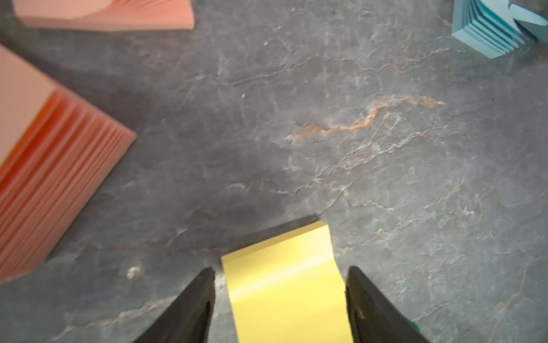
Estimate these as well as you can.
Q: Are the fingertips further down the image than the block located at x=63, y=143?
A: yes
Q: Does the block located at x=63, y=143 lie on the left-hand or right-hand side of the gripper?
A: left
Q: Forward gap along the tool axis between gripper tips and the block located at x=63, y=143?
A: ~0.008m
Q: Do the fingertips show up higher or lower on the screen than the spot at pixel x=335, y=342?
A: higher
